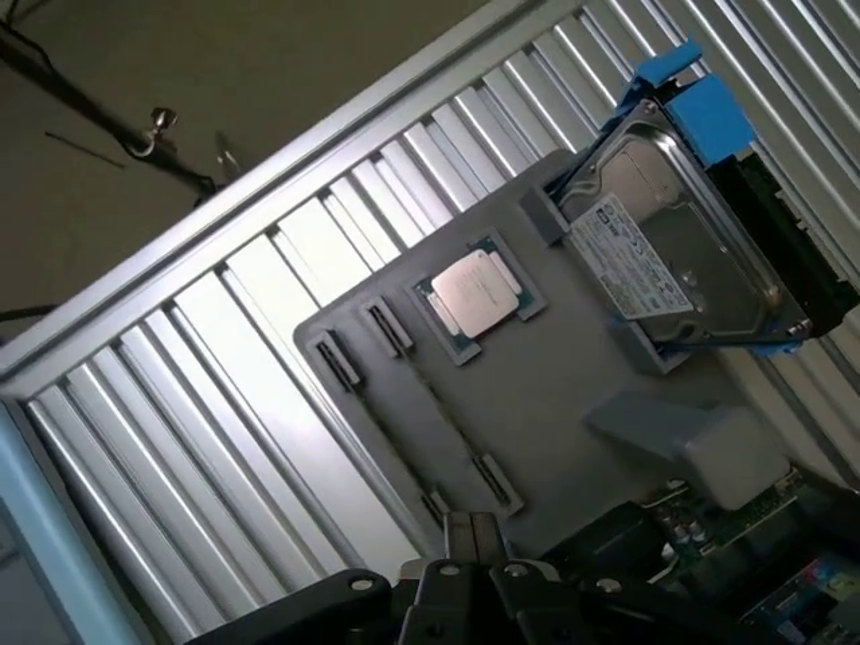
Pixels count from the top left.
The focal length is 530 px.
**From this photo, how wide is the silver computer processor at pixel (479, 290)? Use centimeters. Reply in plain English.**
It's about 4.7 cm across.

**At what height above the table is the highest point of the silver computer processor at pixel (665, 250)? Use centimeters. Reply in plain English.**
Its top is 15.6 cm up.

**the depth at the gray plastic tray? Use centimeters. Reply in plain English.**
31.9 cm from the camera.

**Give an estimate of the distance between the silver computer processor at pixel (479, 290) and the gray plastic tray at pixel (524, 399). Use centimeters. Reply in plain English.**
Roughly 7.2 cm.

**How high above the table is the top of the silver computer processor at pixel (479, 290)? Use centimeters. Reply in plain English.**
It reaches 2.4 cm.

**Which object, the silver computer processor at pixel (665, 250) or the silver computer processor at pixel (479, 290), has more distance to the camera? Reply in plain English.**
The silver computer processor at pixel (479, 290) is deeper.

